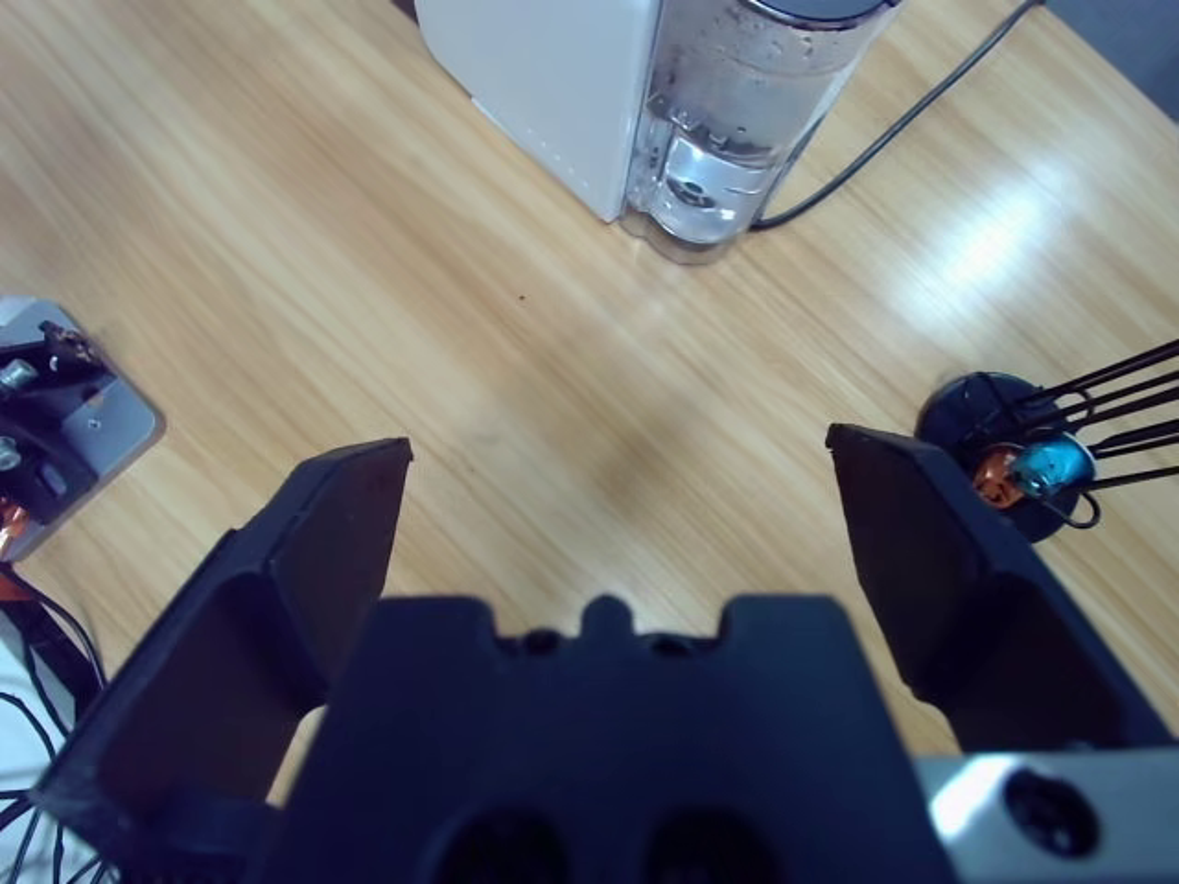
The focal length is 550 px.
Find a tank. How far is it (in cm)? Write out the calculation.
Location: (737, 111)
Edge pixels: (656, 33), (809, 135)
Size in the image = √((809 - 656)² + (135 - 33)²) = 184 px
Physical size ≈ 8.5 cm
Depth = focal length × physical size / size in the image = 550 × 8.5 / 184 = 25.4 cm
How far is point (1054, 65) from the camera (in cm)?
41.6
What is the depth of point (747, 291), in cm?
35.4
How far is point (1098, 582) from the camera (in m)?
0.342
